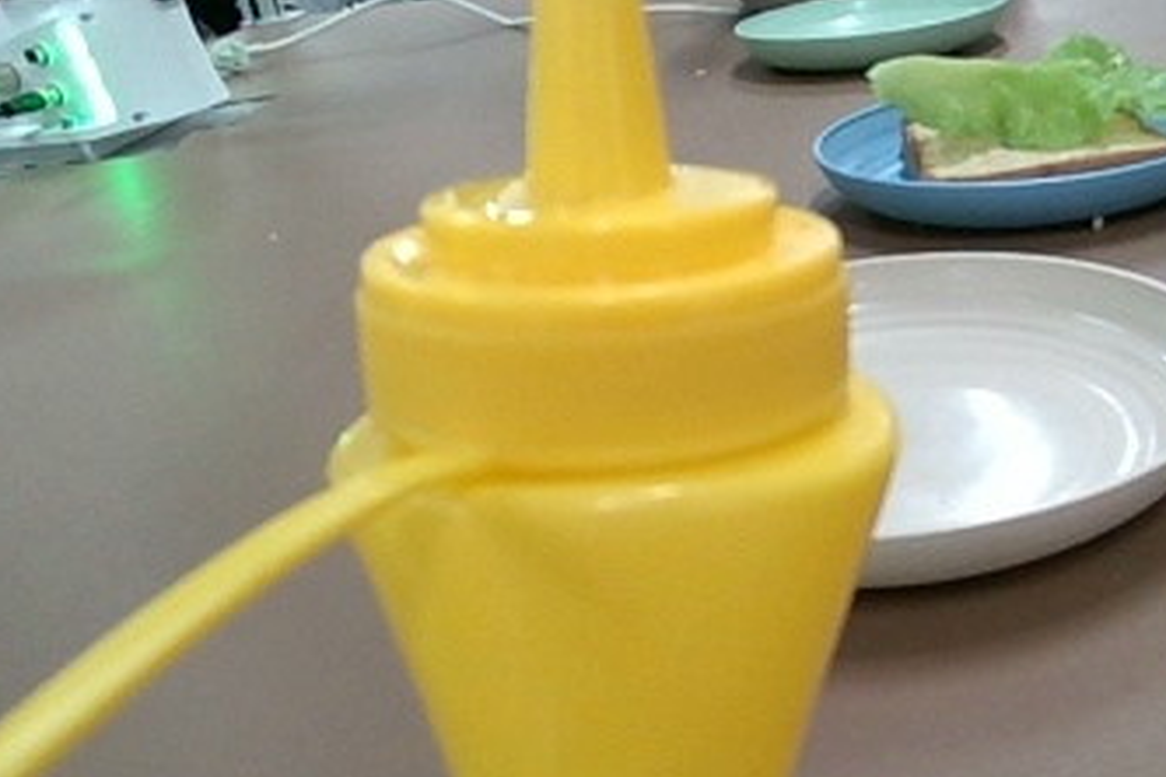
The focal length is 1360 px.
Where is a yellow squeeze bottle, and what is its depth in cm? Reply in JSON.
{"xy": [607, 330], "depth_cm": 8.9}
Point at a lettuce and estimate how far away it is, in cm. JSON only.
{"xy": [1059, 103], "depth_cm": 61.1}
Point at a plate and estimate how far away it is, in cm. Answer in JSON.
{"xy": [1059, 386], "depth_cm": 41.2}
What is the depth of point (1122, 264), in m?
0.523
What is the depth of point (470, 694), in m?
0.096
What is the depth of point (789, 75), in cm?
94.5
